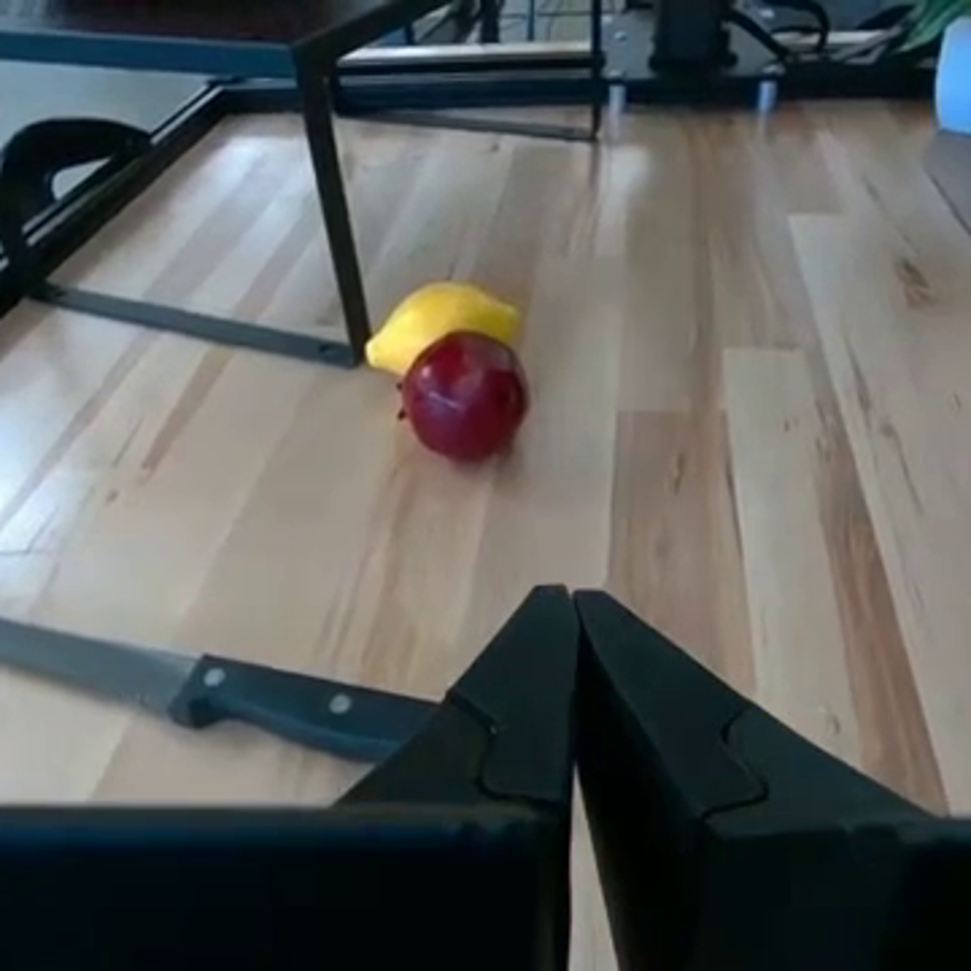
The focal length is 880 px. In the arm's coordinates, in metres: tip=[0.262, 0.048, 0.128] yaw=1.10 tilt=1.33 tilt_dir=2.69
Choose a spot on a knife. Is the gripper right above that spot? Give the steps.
Knife: at (168, 686)
Going straight down, the gripper lands: below the picture
Error right in the picture ~ -0.116 m
Error up in the picture ~ 0.099 m
Picture right, in the arm's axes = (cos(yaw), sin(yaw)) = (cos(1.10), sin(1.10)) = (0.454, 0.891)
Picture up, in the arm's axes = (-sin(yaw), cos(yaw)) = (-0.891, 0.454)
Move = error right * picture right + error up * picture up = -0.116 * (0.454, 0.891) + 0.099 * (-0.891, 0.454) = (-0.141, -0.058) m
New position = tip + move = (0.262, 0.048) + (-0.141, -0.058) = (0.121, -0.010) m
Length of the move = sqrt((-0.141)**2 + (-0.058)**2) = 0.152 m
Lined up (within 0.02 m)? 0.152 >= 0.02, so no
